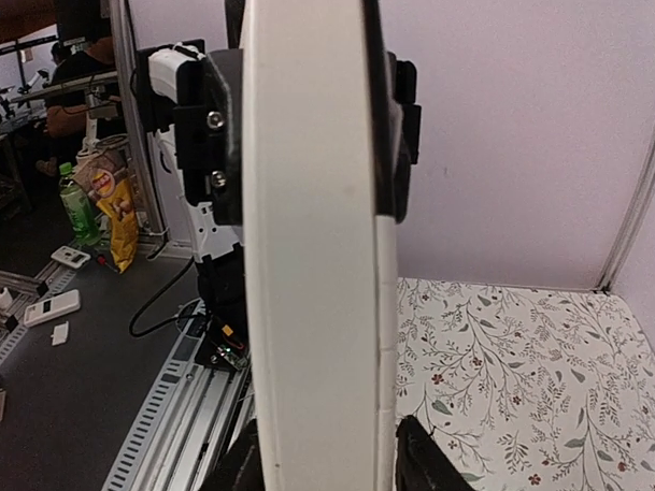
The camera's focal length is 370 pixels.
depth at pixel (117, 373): 487 mm
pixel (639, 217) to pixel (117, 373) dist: 1010 mm
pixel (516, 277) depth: 722 mm
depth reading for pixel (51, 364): 481 mm
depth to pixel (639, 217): 566 mm
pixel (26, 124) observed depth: 2555 mm
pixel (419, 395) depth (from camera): 474 mm
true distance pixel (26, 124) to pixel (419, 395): 3913 mm
